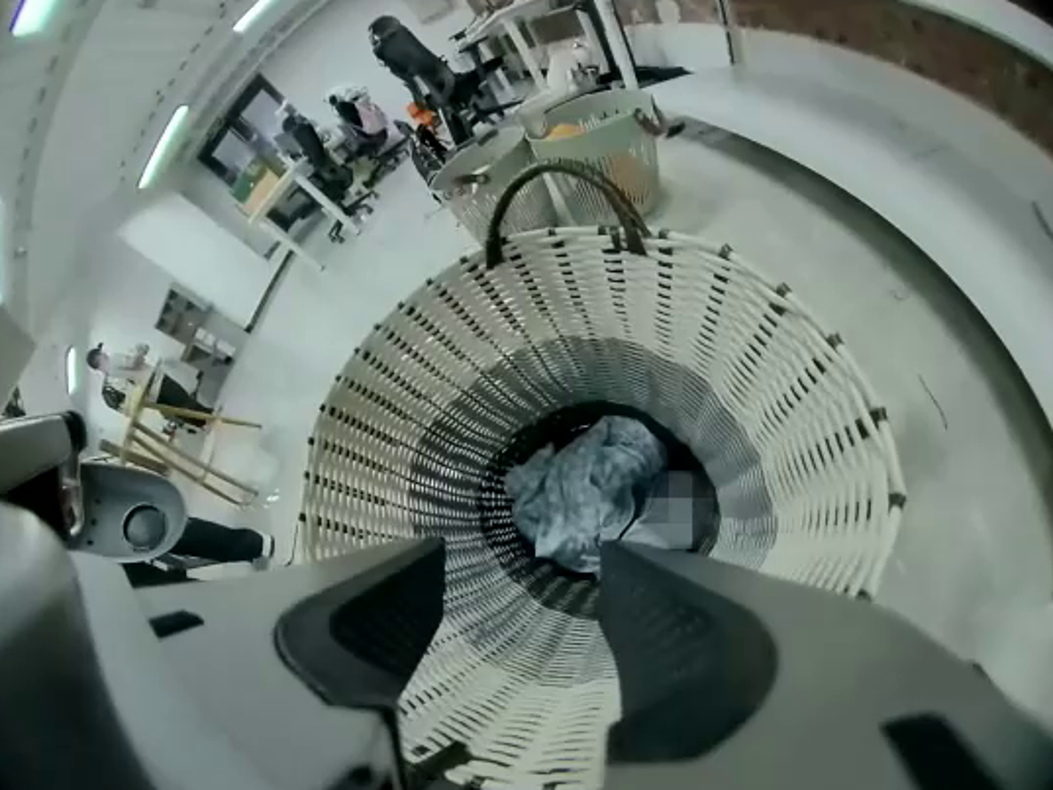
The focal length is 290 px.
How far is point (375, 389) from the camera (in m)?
0.330
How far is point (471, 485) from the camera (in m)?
0.459
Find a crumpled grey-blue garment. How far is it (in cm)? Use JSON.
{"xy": [587, 487], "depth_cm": 43.6}
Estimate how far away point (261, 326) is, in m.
2.827
